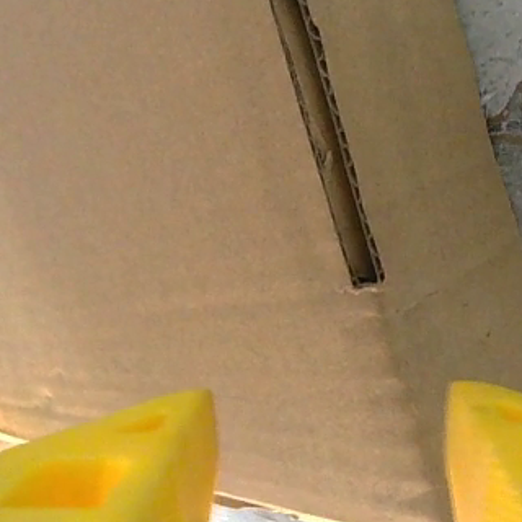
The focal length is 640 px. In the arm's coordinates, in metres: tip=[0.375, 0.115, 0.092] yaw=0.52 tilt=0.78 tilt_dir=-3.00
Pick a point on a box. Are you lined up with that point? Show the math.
Box: pixel (183, 145)
Where the gripper would land, going straight down: (434, 353)
Error right in the image ≈ -0.057 m
Error up in the image ≈ 0.034 m
Image right, in the arm's axes = (cos(yaw), sin(yaw)) = (cos(0.52), sin(0.52)) = (0.868, 0.497)
Image up, in the arm's axes = (-sin(yaw), cos(yaw)) = (-0.497, 0.868)
Move = error right * image right + error up * image up = -0.057 * (0.868, 0.497) + 0.034 * (-0.497, 0.868) = (-0.066, 0.001) m
Target = tip + move = (0.375, 0.115) + (-0.066, 0.001) = (0.309, 0.116) m
Length of the move = sqrt((-0.066)^2 + 0.001^2) = 0.066 m
Lined up (within 0.02 m)? 0.066 >= 0.02, so no
